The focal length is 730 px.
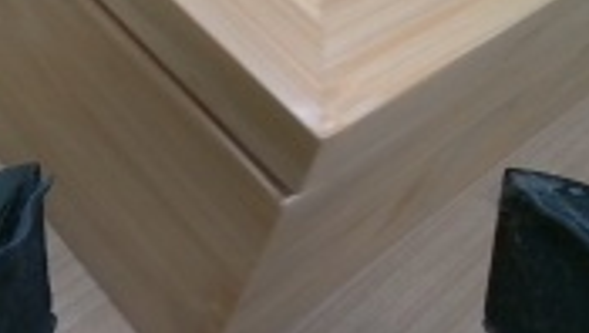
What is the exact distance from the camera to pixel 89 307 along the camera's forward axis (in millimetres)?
156

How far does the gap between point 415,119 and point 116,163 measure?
0.052 meters

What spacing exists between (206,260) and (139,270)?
0.028 m

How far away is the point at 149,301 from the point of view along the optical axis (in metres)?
0.142

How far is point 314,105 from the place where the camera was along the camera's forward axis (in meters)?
0.089

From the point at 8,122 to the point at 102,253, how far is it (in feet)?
0.121

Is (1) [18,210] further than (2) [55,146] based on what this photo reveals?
No

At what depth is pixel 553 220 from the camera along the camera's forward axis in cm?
9.1

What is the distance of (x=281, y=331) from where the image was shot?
162 millimetres

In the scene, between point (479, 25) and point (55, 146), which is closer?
point (479, 25)

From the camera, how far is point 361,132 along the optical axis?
9.4 centimetres

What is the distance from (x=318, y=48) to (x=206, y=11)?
0.015 meters

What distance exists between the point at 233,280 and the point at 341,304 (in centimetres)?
6.5

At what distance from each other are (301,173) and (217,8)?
0.079 feet

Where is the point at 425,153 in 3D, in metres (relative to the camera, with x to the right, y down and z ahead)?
(0.022, -0.002, 0.132)

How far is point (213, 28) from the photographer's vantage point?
92 mm

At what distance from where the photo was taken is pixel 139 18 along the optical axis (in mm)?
101

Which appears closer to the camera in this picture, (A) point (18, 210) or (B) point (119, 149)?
(A) point (18, 210)

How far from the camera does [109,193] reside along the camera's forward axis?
0.133 meters

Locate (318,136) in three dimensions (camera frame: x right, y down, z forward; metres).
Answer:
(0.002, -0.003, 0.086)

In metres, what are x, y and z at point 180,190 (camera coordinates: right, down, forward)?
(-0.018, 0.004, 0.113)
